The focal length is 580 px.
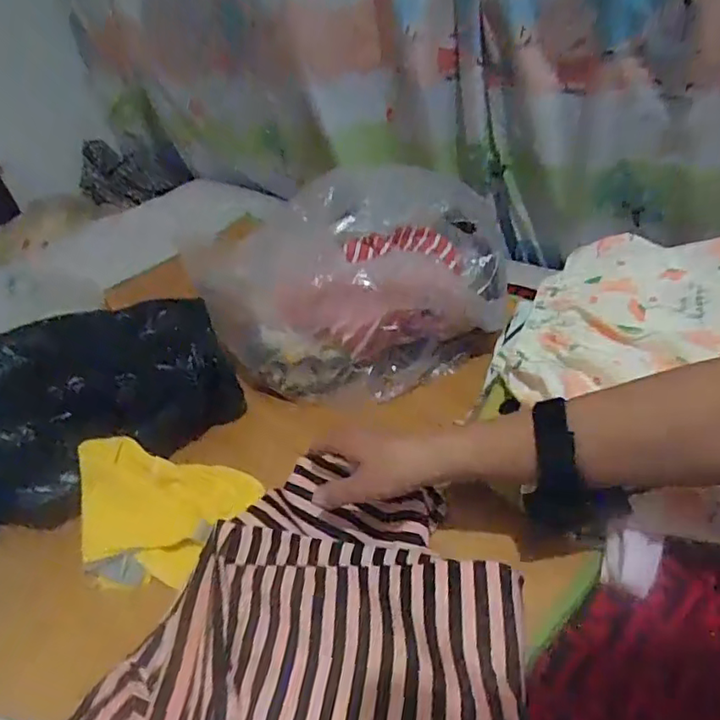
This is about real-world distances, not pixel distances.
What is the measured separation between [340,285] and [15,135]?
121.0 cm

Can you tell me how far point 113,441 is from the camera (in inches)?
22.41

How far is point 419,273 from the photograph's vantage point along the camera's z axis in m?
0.60

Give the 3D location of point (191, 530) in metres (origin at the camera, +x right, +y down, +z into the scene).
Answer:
(-0.153, 0.156, 0.530)

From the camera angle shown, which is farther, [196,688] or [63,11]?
[63,11]

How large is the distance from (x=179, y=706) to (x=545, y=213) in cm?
68.5

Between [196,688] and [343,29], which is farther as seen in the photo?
[343,29]

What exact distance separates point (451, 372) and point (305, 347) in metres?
0.17

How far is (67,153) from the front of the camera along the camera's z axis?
1.45 meters

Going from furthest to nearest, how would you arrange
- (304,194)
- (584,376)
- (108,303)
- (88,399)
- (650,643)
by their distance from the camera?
(304,194) > (108,303) > (88,399) > (584,376) > (650,643)

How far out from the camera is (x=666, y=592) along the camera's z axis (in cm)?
43.0

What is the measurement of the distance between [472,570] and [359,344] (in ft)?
0.94

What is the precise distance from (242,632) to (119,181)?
1382 mm

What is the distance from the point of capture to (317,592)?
46.3cm

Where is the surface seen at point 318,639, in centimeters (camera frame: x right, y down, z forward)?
(-3.1, 20.7, 43.0)

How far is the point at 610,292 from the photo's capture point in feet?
1.84

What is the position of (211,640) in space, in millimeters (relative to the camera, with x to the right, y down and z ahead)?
(-113, 214, 443)

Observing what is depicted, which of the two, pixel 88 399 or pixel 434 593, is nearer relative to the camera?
pixel 434 593

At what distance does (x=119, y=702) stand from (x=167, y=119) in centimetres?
118.1

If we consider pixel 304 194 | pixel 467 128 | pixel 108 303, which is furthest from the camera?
pixel 304 194

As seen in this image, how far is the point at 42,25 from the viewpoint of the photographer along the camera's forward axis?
1321 millimetres

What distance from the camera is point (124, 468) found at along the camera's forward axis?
1.821 ft

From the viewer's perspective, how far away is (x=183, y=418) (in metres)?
0.64
